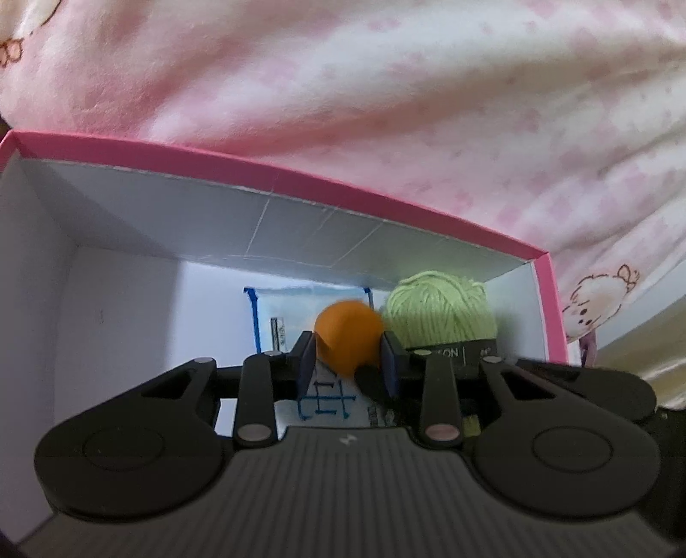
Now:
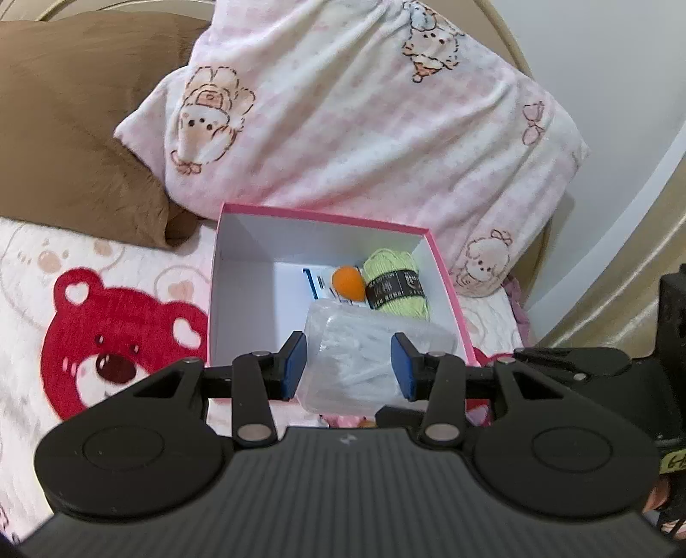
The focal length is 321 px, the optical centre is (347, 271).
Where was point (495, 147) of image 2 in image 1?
[685, 128]
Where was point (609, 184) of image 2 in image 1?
out of view
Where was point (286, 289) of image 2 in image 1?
[195, 332]
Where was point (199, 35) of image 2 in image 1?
out of view
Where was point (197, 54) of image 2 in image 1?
out of view
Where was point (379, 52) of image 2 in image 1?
out of view
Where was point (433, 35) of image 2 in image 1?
out of view
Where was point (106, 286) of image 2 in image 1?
out of view
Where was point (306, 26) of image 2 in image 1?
out of view
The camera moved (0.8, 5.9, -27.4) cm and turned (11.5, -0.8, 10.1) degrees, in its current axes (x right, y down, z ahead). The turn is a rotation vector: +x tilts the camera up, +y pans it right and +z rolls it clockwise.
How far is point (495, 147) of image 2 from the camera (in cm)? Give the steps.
In image 1: (685, 128)
Lens distortion: too large to triangulate
Estimated depth ≈ 39.5 cm
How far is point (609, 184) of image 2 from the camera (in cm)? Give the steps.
In image 1: out of view, so can't triangulate
Estimated depth ≈ 61.9 cm
